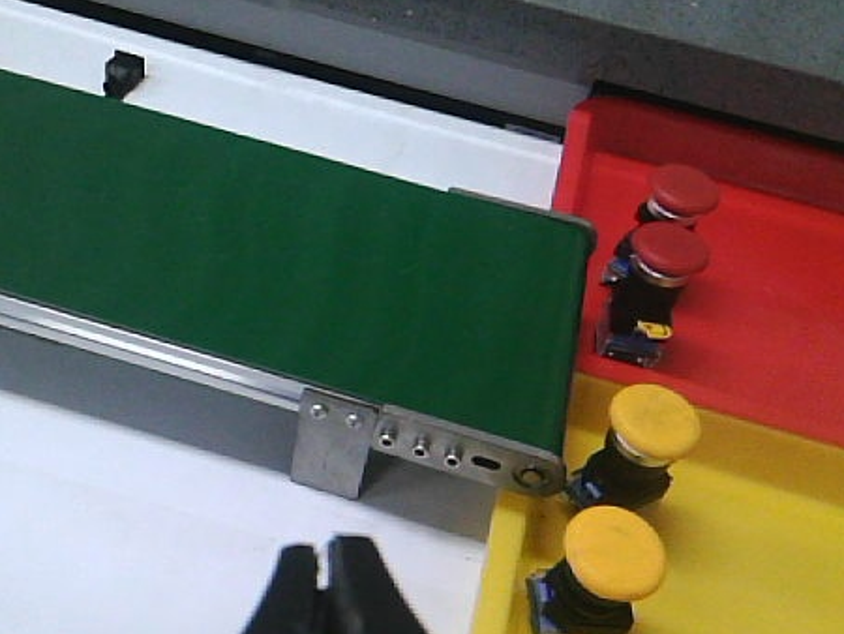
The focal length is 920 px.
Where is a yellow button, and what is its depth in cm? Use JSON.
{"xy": [614, 546], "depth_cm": 34.4}
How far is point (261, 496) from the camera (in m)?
0.430
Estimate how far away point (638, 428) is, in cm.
38.3
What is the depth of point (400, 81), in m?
0.647
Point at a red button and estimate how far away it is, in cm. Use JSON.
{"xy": [672, 250], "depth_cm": 45.8}
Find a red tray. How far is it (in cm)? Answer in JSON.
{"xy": [801, 331], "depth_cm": 54.0}
